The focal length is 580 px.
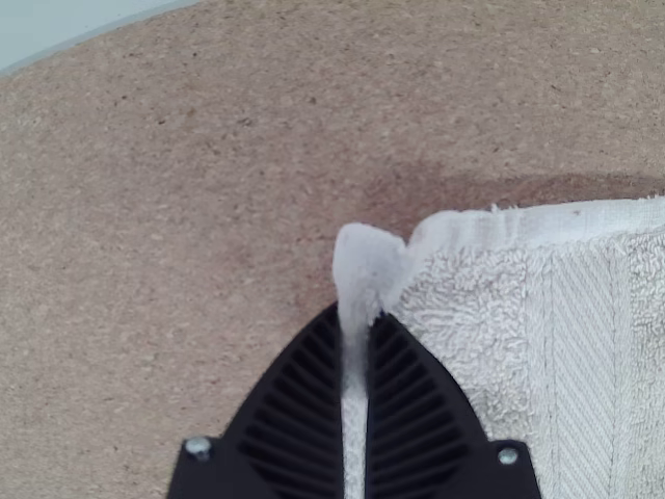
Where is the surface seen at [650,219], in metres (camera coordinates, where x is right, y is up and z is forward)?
(0.071, 0.010, 0.123)

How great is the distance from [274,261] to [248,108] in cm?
3.4

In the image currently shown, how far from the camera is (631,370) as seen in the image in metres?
0.127

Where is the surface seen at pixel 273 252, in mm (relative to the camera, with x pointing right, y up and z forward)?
(-18, 2, 122)

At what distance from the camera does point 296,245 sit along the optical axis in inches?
4.80

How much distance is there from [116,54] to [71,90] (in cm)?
1.5

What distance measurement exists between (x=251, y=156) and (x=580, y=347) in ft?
0.286

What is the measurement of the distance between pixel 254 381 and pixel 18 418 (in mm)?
72

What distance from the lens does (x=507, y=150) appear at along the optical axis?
0.398 ft

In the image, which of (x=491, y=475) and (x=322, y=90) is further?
(x=322, y=90)

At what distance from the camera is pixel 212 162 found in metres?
0.120

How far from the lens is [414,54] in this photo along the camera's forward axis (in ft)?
0.391

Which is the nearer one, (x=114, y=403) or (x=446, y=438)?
(x=446, y=438)

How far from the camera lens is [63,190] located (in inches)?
4.72

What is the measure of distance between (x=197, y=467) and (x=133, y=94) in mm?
83

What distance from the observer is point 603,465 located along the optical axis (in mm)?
129

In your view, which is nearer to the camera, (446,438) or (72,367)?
(446,438)

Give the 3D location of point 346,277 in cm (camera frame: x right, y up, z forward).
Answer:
(-0.3, -0.4, 12.2)

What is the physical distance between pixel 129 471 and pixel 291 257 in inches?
2.75

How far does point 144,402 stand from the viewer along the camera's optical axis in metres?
0.124

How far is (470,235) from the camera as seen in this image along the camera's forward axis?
123 mm
